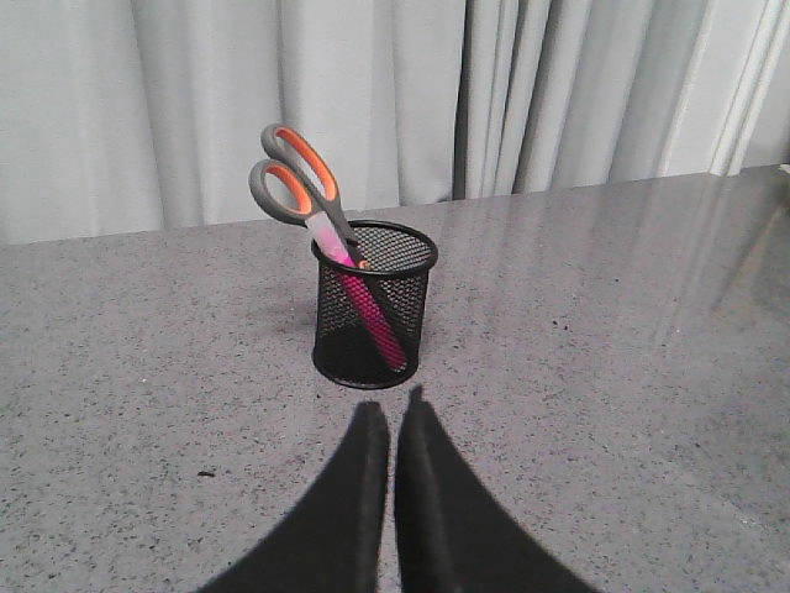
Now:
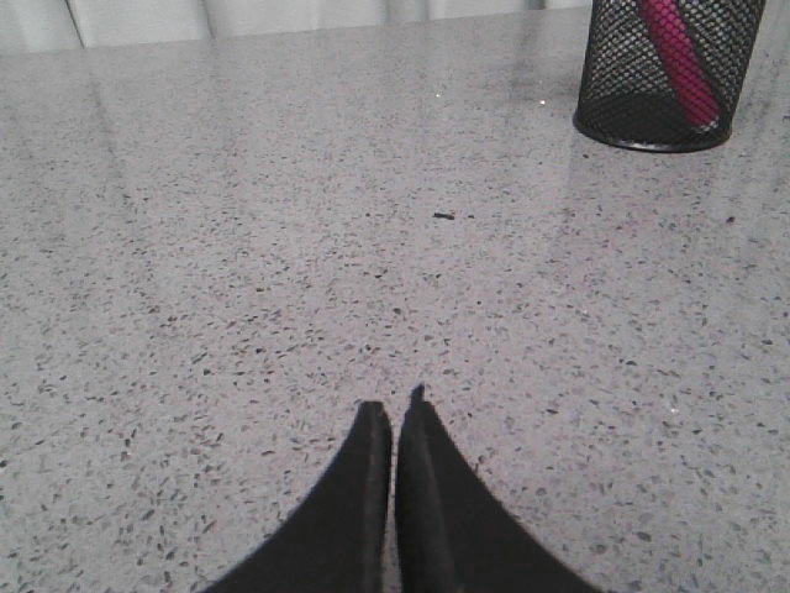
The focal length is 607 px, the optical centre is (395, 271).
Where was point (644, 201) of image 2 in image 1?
hidden
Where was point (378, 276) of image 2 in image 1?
[151, 547]
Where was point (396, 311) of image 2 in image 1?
[165, 583]
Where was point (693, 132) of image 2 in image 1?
[390, 372]
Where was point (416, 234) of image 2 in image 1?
[183, 496]
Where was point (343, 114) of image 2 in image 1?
[122, 354]
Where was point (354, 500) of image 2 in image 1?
on the gripper
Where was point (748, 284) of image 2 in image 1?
hidden
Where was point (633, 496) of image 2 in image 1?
out of view
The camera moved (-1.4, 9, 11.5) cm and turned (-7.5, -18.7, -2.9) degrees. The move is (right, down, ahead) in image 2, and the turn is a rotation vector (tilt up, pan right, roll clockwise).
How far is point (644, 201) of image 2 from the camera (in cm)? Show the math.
Same point in image 1: hidden, so can't triangulate
Depth by eye ≈ 27.1 cm
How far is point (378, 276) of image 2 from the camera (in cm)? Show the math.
Same point in image 1: (151, 547)
Lens distortion: small
Without the rotation = (151, 547) rotated by (7.5, 18.7, 2.9) degrees = (357, 433)
Parallax in y = 433 − 276 = 157 px
Pixels from centre = 433 − 271 = 162 px
Depth = (focal length × move down − pixels from centre × move ahead) ÷ parallax = (607 × 9 − 162 × 11.5) ÷ 157 = (5463 − 1863) ÷ 157 = 3600 ÷ 157 = 22.9 cm
